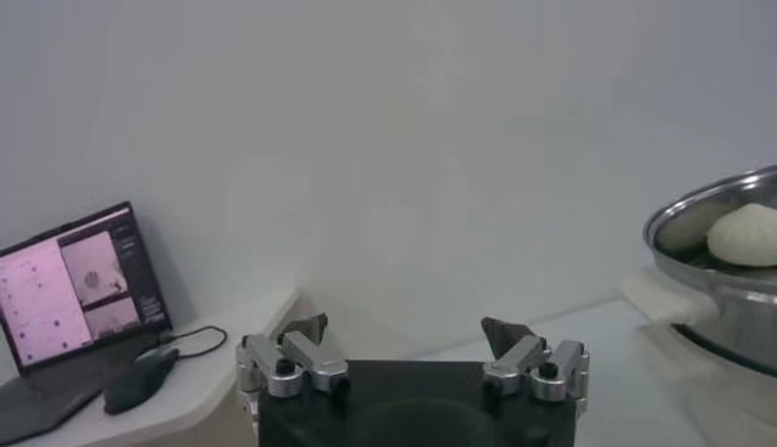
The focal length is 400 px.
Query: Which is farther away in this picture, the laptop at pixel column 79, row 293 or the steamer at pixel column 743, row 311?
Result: I think the laptop.
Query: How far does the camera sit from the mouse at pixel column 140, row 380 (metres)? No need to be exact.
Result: 0.50 m from the camera.
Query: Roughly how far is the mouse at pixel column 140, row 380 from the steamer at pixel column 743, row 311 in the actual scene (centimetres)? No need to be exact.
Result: I'd say 62 cm.
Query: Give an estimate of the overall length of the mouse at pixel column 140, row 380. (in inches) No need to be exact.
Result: I'd put the mouse at pixel column 140, row 380 at 5 in.
